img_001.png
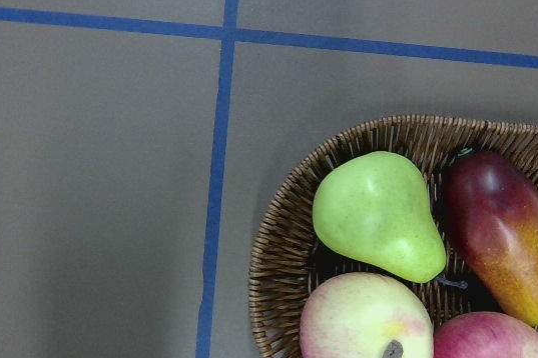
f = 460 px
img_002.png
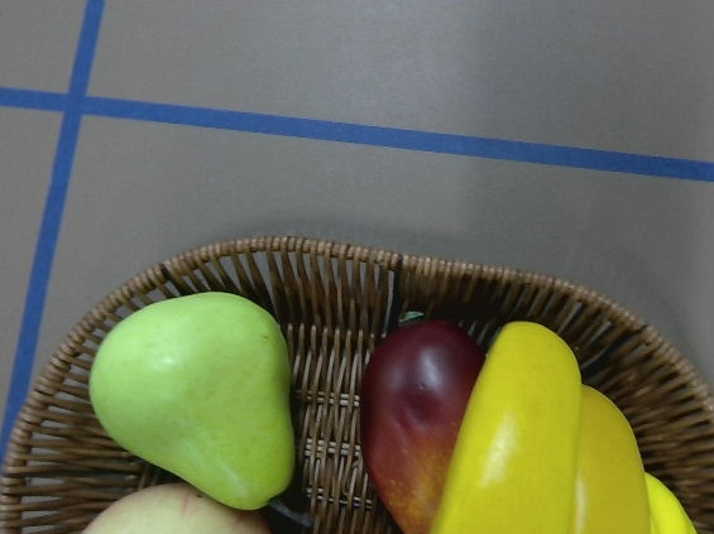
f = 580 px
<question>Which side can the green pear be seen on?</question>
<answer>left</answer>
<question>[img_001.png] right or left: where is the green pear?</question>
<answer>right</answer>
